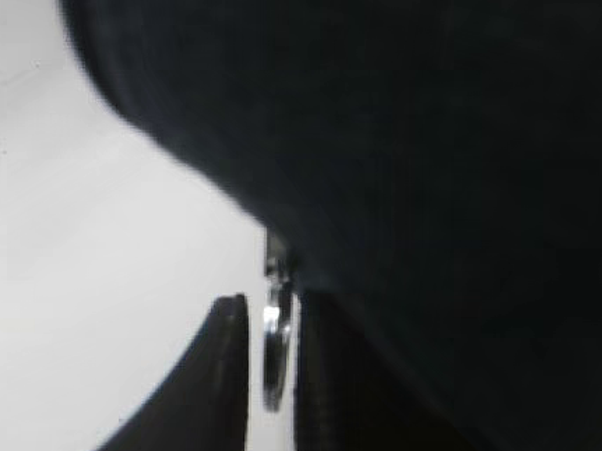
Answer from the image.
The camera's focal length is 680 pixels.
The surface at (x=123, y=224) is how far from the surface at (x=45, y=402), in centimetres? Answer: Around 5.9 cm, point to point.
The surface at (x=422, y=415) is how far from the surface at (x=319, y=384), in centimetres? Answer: Around 1.5 cm, point to point.
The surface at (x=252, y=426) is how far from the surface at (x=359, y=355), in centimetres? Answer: Around 8.7 cm, point to point.
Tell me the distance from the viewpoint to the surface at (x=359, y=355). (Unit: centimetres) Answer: It's 9.6 cm away.
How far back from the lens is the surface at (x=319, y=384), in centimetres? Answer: I'd estimate 9.2 cm.
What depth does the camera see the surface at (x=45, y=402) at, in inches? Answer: Looks like 7.3 in.
